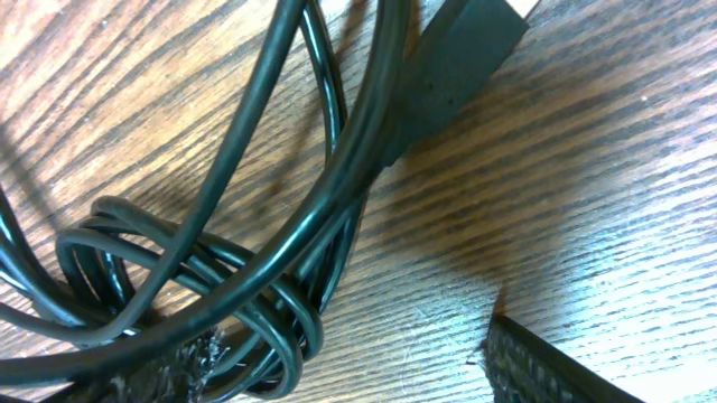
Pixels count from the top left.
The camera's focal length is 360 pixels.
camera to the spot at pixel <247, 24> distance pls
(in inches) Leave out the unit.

3.3

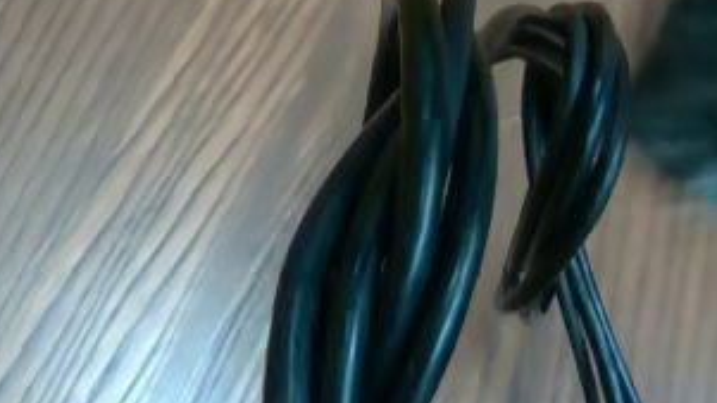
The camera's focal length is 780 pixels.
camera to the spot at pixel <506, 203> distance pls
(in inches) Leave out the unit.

12.7

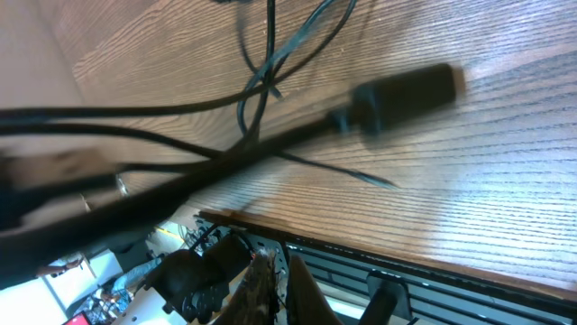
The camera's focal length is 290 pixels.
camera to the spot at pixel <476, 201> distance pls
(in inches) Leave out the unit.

10.0

